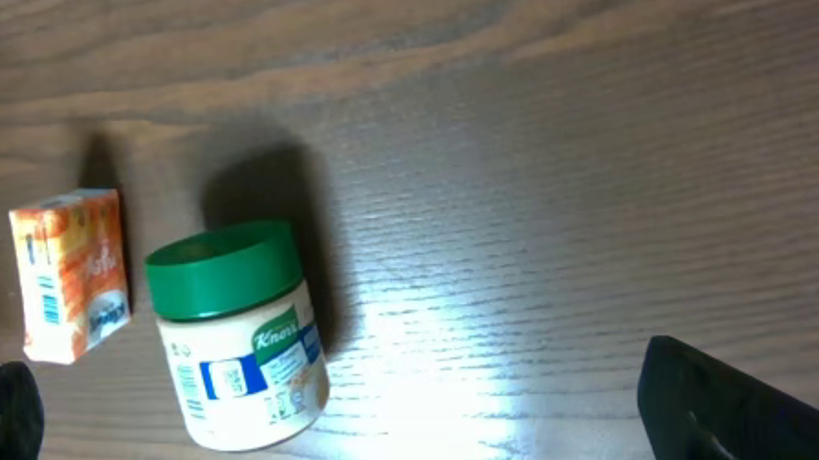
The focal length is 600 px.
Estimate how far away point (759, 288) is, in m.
0.234
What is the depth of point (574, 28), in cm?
23.4
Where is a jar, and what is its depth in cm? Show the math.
Location: (226, 279)
Edge pixels: (166, 357), (311, 318)
Size in the image = sqrt((311 - 166)^2 + (357 - 318)^2) = 150 px
True size ≈ 6.1 cm
Depth = focal length * true size / size in the image = 600 * 6.1 / 150 = 24.4 cm
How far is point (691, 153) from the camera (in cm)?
23.1
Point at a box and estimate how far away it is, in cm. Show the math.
Location: (66, 230)
Edge pixels: (20, 282), (122, 271)
Size in the image = sqrt((122 - 20)^2 + (282 - 271)^2) = 103 px
True size ≈ 4.8 cm
Depth = focal length * true size / size in the image = 600 * 4.8 / 103 = 28.0 cm
